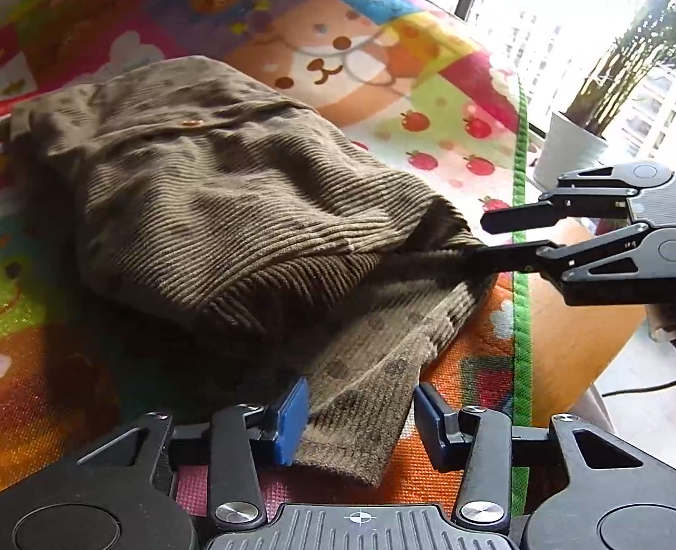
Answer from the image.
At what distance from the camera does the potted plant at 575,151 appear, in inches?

62.2 in

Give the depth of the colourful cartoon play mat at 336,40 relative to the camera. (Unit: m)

0.446 m

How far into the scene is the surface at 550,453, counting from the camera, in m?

0.081 m

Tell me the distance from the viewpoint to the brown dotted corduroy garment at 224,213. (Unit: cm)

17.7 cm

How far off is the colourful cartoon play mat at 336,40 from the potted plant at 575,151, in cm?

156.9 cm

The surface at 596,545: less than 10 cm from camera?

Yes

